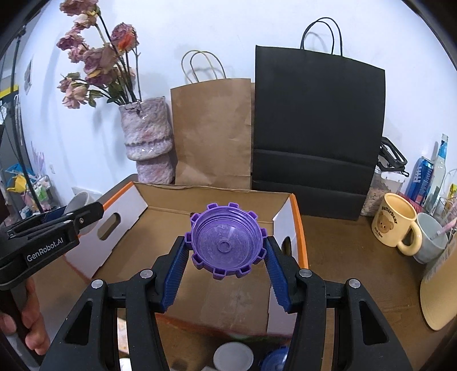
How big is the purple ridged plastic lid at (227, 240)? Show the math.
Physical span: about 4.8 cm
Opposite edges: (186, 242), (263, 239)
Apparent span = sqrt((263 - 186)^2 + (242 - 239)^2) = 77 px
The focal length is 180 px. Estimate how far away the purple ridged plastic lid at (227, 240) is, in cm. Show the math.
Depth = focal length * physical span / apparent span = 180 * 4.8 / 77 = 11.2 cm
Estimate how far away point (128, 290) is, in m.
0.057
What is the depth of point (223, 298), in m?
0.198
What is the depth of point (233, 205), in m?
0.126
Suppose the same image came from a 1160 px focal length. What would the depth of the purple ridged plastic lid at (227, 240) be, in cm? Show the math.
Depth = focal length * physical span / apparent span = 1160 * 4.8 / 77 = 72.3 cm
